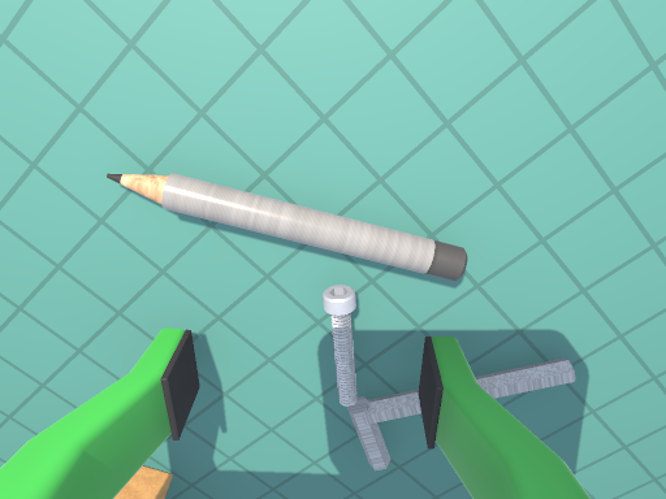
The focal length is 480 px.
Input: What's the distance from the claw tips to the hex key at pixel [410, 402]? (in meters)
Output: 0.036 m
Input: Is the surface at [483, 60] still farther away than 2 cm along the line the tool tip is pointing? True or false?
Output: false
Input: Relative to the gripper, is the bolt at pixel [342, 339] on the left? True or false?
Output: false
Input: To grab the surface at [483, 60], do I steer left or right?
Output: right
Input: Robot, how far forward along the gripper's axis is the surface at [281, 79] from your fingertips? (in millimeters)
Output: 9 mm
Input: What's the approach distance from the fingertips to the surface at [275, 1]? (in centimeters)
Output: 0.9 cm
